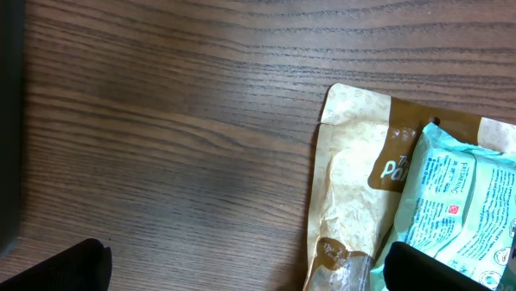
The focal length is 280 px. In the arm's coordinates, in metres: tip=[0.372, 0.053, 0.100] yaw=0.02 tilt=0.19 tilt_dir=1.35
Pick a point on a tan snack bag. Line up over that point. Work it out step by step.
Tan snack bag: pixel (372, 125)
Spot straight below the gripper: (232, 164)
Gap right in the image ≈ 0.095 m
Gap up in the image ≈ 0.029 m
Image right, in the arm's axes = (cos(yaw), sin(yaw)) = (cos(0.02), sin(0.02)) = (1.000, 0.020)
Image up, in the arm's axes = (-sin(yaw), cos(yaw)) = (-0.020, 1.000)
Move = gap right * image right + gap up * image up = 0.095 * (1.000, 0.020) + 0.029 * (-0.020, 1.000) = (0.094, 0.031) m
Target = tip + move = (0.372, 0.053) + (0.094, 0.031) = (0.466, 0.084) m
Length of the move = sqrt(0.094^2 + 0.031^2) = 0.099 m
Already lined up (within 0.02 m)? 0.099 >= 0.02, so no
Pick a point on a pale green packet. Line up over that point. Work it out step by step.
Pale green packet: pixel (455, 216)
Spot straight below the gripper: (232, 164)
Gap right in the image ≈ 0.141 m
Gap up in the image ≈ -0.024 m
Image right, in the arm's axes = (cos(yaw), sin(yaw)) = (cos(0.02), sin(0.02)) = (1.000, 0.020)
Image up, in the arm's axes = (-sin(yaw), cos(yaw)) = (-0.020, 1.000)
Move = gap right * image right + gap up * image up = 0.141 * (1.000, 0.020) + (-0.024) * (-0.020, 1.000) = (0.141, -0.021) m
Target = tip + move = (0.372, 0.053) + (0.141, -0.021) = (0.513, 0.032) m
Length of the move = sqrt(0.141^2 + (-0.021)^2) = 0.143 m
Already lined up (within 0.02 m)? 0.143 >= 0.02, so no
